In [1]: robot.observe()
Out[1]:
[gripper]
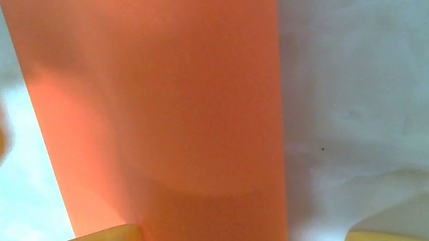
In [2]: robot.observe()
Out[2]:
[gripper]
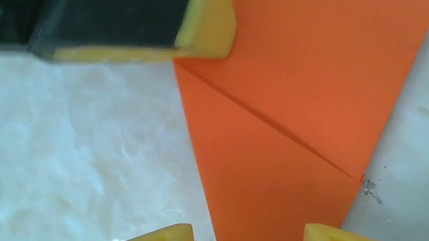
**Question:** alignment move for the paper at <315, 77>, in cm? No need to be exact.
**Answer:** 3 centimetres right, then 2 centimetres up

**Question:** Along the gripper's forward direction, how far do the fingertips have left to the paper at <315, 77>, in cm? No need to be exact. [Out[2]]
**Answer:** 7 centimetres

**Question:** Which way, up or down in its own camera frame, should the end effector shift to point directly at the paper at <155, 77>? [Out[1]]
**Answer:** up

